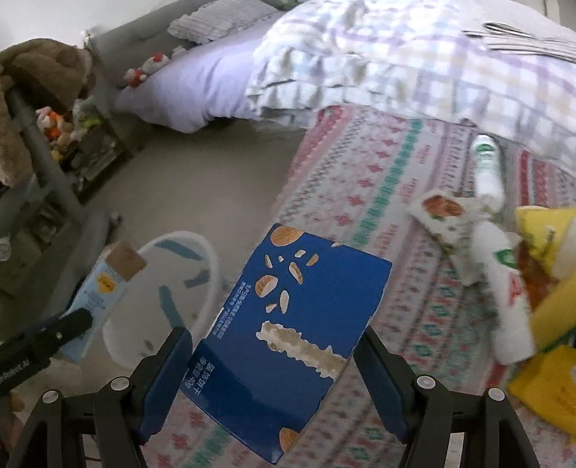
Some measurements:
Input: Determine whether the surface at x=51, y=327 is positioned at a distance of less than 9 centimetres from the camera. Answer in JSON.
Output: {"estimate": false}
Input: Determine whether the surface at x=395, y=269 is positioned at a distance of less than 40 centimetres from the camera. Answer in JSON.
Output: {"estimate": true}
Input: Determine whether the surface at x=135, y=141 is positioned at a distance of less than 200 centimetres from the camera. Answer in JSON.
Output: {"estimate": true}
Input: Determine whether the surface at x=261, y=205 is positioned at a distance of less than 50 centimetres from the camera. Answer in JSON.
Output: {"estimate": false}
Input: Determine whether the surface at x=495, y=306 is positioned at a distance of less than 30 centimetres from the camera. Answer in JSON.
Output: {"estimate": true}
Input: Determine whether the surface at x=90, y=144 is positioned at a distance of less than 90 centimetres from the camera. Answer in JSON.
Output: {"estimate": false}
